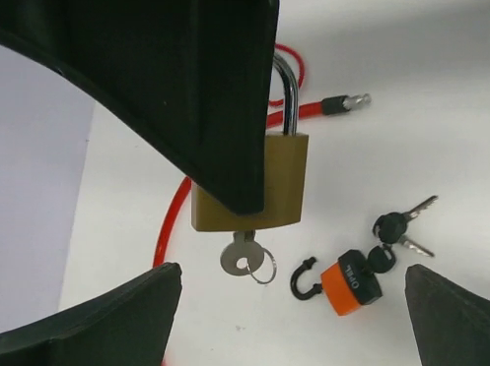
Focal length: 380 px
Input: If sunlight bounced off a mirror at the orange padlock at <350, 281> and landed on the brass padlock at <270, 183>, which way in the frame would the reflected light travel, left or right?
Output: Left
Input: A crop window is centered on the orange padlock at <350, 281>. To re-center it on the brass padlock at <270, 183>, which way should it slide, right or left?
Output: Left
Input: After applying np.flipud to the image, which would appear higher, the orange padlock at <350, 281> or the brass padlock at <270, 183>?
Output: The orange padlock
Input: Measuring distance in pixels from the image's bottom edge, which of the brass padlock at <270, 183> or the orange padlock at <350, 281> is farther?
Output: The brass padlock
